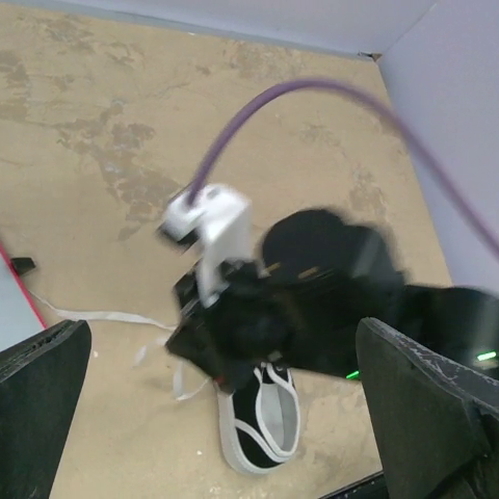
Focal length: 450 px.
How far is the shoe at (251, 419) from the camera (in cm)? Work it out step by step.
True span ~ 9.3 cm
Edge pixels: (219, 423), (299, 415)
Apparent span = sqrt((299 - 219)**2 + (423 - 415)**2) = 80 px
Depth = focal length * true span / apparent span = 450 * 9.3 / 80 = 52.3 cm
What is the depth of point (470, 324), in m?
0.242
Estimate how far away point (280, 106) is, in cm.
74.6
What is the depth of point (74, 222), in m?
0.535
